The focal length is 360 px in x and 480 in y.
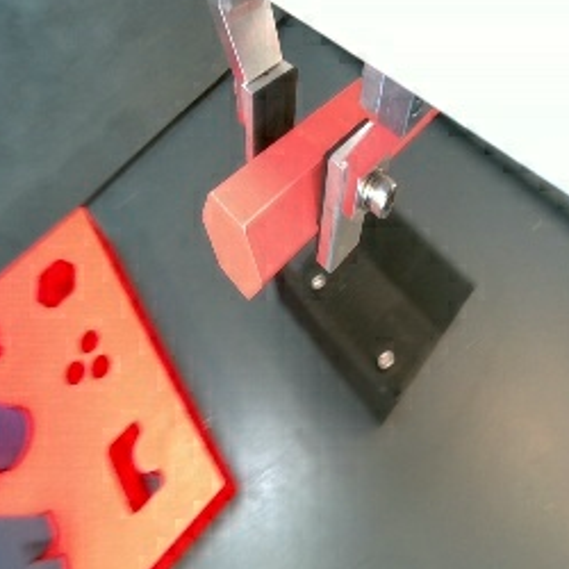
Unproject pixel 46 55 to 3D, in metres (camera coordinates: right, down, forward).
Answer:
(-0.234, -0.169, 0.343)

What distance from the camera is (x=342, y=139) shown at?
0.132 m

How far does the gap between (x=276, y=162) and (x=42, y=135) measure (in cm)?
33.6

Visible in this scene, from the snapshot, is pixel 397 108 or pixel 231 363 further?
pixel 231 363

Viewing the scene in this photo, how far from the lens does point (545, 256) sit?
317mm

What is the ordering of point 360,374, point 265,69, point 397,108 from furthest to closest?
1. point 360,374
2. point 265,69
3. point 397,108

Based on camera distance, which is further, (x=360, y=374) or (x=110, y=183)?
(x=110, y=183)

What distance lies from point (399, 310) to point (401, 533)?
0.423 ft

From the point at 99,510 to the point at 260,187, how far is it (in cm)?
21.2

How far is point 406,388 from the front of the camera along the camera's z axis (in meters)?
0.286

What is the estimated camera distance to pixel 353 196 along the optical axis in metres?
0.120

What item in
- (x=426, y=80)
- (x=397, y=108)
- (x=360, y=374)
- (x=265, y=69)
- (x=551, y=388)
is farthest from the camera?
(x=551, y=388)

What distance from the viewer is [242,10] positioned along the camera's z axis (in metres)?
0.118

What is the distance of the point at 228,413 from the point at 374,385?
0.126 metres

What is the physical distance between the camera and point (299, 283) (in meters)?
0.263

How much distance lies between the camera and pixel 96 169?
14.84 inches

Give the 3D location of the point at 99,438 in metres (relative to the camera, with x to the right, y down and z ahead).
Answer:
(-0.132, 0.082, 0.250)

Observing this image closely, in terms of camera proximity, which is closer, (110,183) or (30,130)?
(30,130)

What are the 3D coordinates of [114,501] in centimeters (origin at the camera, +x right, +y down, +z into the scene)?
(-11.4, 10.9, 23.5)

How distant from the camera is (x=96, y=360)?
272mm

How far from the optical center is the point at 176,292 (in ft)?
1.113

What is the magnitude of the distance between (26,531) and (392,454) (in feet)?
0.820

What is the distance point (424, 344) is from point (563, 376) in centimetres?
10.7
